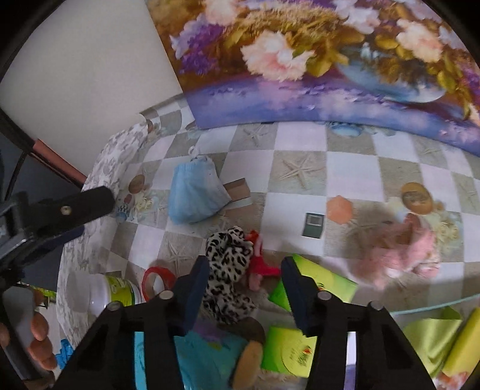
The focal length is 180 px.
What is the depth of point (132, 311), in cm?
6.6
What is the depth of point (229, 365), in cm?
9.9
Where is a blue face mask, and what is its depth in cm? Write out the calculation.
Position in the image: (199, 194)
Endpoints: (168, 203), (218, 178)
Size in pixels = sqrt((218 - 168)**2 + (203 - 178)**2) = 56 px
Physical size ~ 7.1 cm
Depth = focal length * physical size / size in pixels = 180 * 7.1 / 56 = 22.8 cm
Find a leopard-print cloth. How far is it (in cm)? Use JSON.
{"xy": [229, 253], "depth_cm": 14.1}
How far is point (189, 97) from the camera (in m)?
0.245
